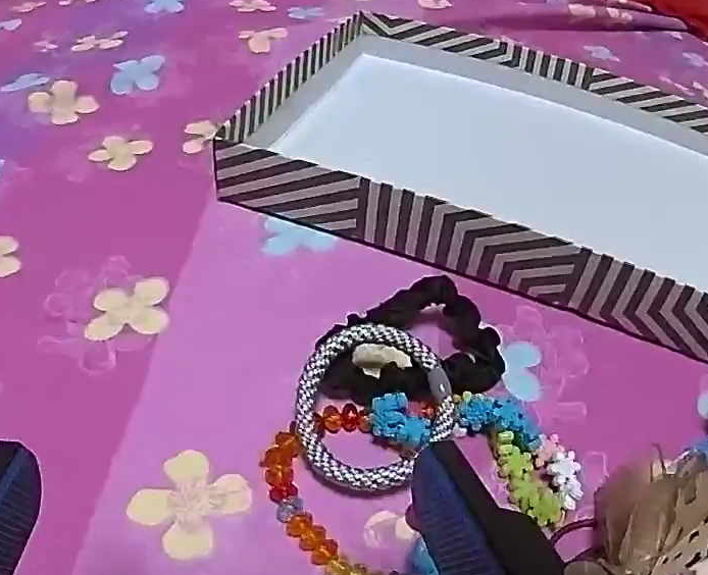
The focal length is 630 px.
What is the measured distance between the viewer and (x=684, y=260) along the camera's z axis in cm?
31.8

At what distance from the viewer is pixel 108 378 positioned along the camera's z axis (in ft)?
0.75

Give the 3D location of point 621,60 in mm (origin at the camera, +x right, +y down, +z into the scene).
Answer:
(267, -212, 540)

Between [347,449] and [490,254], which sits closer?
[347,449]

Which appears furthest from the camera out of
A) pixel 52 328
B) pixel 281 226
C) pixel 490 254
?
pixel 281 226

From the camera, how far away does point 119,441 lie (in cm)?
20.9

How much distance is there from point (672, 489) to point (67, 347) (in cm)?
23.4

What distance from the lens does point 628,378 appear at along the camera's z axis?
0.835 feet

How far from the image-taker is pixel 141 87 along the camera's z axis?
1.315ft

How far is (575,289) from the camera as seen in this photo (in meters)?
0.27

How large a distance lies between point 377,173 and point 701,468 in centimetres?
22.7

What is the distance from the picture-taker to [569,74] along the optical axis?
41.8 cm

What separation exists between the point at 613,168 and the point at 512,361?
0.626 feet

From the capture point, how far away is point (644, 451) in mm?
227

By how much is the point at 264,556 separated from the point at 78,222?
0.649 ft

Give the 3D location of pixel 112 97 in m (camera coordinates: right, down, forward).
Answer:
(-0.160, -0.131, 0.389)

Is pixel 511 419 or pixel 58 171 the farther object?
pixel 58 171

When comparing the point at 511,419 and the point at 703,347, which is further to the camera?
the point at 703,347

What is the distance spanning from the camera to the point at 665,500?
0.582 ft

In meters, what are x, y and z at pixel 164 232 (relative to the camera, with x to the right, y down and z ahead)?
(-0.092, -0.027, 0.295)

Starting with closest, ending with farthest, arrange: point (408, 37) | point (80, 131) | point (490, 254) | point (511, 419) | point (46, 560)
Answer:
point (46, 560) → point (511, 419) → point (490, 254) → point (80, 131) → point (408, 37)

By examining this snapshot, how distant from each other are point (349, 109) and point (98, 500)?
11.40 inches

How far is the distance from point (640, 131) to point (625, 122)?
0.49 inches
